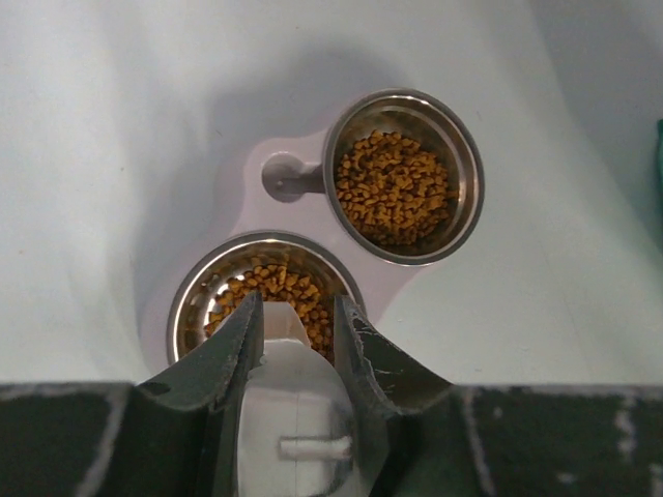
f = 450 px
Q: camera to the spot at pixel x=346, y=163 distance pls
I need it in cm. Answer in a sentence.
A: The estimated depth of the spot at pixel x=346, y=163 from the camera is 35.5 centimetres.
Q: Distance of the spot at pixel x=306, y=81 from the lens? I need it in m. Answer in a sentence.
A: Measured from the camera, the spot at pixel x=306, y=81 is 0.374 metres away.
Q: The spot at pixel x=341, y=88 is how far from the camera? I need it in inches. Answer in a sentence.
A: The estimated depth of the spot at pixel x=341, y=88 from the camera is 15.1 inches.
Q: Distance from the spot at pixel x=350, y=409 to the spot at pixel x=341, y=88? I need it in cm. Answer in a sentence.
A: The spot at pixel x=341, y=88 and the spot at pixel x=350, y=409 sit about 33.8 centimetres from each other.
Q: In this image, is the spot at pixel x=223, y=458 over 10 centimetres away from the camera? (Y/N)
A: N
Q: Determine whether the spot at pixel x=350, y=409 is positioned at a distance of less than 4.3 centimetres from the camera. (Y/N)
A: N
